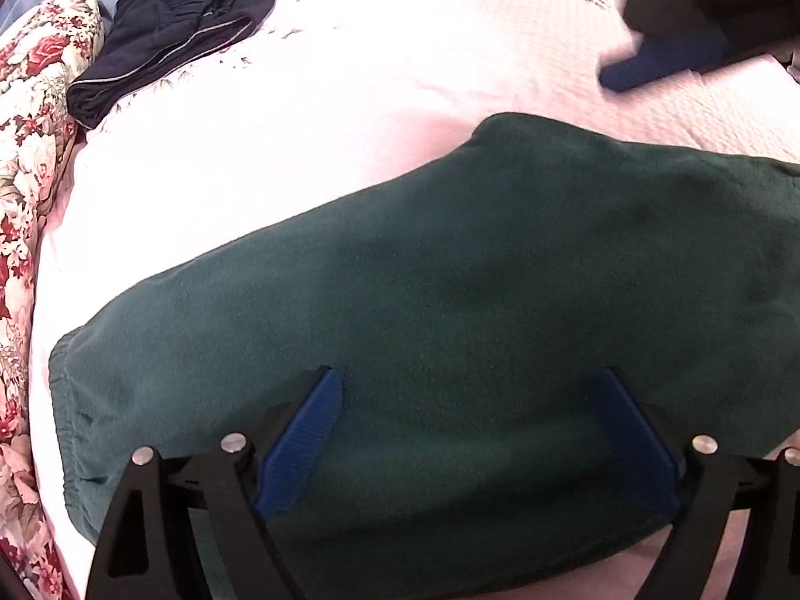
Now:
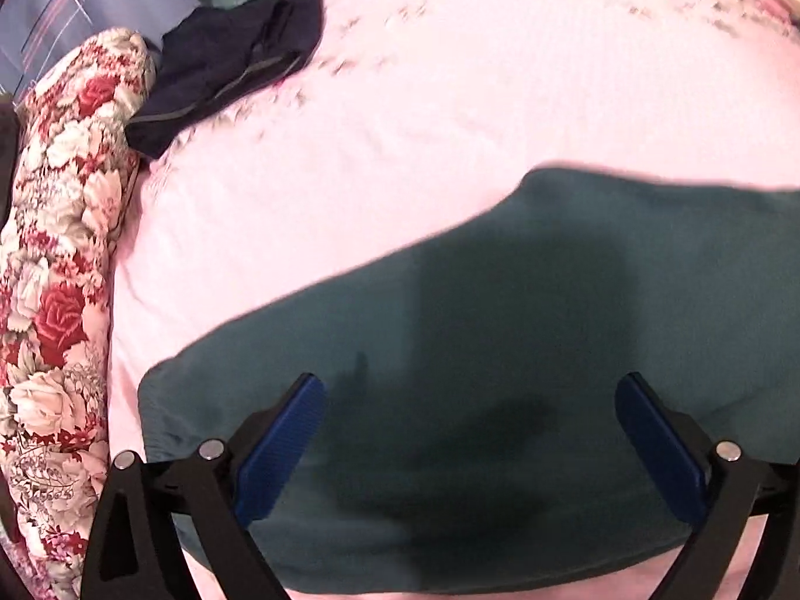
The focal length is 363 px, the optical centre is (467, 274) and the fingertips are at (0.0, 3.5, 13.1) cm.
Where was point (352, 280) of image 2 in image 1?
[292, 226]
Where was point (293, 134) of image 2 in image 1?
[237, 93]
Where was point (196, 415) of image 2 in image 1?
[107, 388]
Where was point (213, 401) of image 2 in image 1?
[125, 369]
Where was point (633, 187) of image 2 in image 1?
[591, 141]
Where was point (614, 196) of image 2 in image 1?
[572, 146]
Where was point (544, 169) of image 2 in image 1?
[500, 115]
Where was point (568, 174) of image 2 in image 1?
[525, 124]
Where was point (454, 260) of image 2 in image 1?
[406, 211]
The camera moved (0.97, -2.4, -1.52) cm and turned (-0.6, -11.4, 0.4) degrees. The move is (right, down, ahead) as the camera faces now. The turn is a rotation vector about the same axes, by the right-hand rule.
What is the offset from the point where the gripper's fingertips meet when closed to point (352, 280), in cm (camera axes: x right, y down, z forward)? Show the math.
Match in image 1: (292, 226)
Lens distortion: too large to triangulate
Depth by eye ≈ 16.1 cm
Right of the camera ≈ -5.3 cm
Down from the camera ≈ 0.3 cm
Offset = (right, down, depth) - fingertips = (-5.3, 0.3, 16.1) - (0.0, 3.5, 13.1) = (-5.3, -3.2, 3.0) cm
Between the fingers? no
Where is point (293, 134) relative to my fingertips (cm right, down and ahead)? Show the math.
Match in image 1: (237, 93)
Lens distortion: too large to triangulate
Depth by eye ≈ 24.5 cm
Right of the camera ≈ -13.7 cm
Down from the camera ≈ -11.0 cm
Offset = (right, down, depth) - fingertips = (-13.7, -11.0, 24.5) - (0.0, 3.5, 13.1) = (-13.7, -14.5, 11.4) cm
Between the fingers? no
